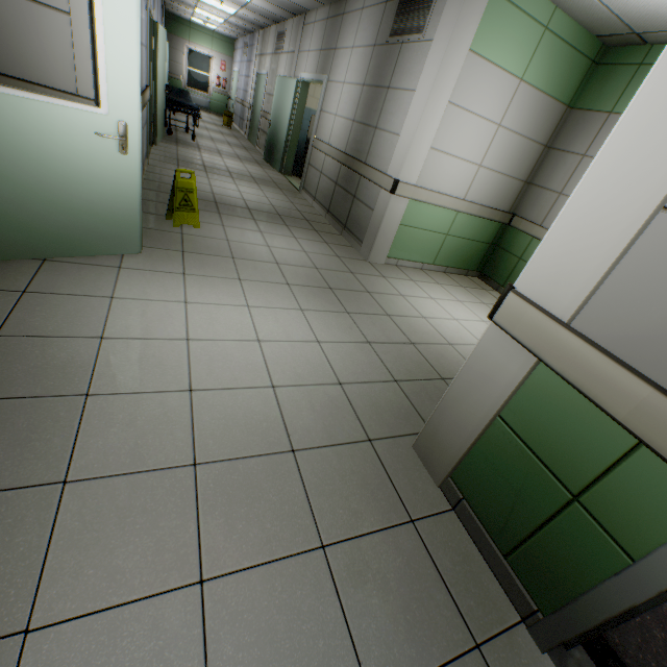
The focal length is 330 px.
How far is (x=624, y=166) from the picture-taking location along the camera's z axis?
1168mm

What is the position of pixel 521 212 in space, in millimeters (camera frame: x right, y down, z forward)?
(2957, -1908, 5242)

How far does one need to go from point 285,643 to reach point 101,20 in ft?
11.3

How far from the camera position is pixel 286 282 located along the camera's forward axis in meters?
3.53

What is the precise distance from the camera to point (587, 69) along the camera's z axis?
4.36 metres

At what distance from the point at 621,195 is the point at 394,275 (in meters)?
3.58

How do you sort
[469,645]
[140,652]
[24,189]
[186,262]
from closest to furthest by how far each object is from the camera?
1. [140,652]
2. [469,645]
3. [24,189]
4. [186,262]

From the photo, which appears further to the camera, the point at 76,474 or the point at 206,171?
the point at 206,171

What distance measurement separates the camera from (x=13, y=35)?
222 cm

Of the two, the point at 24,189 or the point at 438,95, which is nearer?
the point at 24,189

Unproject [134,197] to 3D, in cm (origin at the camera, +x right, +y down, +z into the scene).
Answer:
(-166, -114, 279)

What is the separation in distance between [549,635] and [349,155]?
5.80 meters

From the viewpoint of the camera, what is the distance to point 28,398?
164 centimetres

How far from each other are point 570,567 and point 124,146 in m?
3.64

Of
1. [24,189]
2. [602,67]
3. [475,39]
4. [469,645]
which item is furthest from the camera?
[602,67]

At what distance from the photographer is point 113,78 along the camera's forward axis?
229cm

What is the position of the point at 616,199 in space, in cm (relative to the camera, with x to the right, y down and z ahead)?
(101, -48, 119)

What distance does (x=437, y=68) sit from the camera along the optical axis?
3.70m

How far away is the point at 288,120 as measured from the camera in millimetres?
8070

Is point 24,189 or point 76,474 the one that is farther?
point 24,189

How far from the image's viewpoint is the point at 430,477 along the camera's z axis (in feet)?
6.43

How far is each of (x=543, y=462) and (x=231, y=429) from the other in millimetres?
1509

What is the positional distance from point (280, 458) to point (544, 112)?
18.1 feet
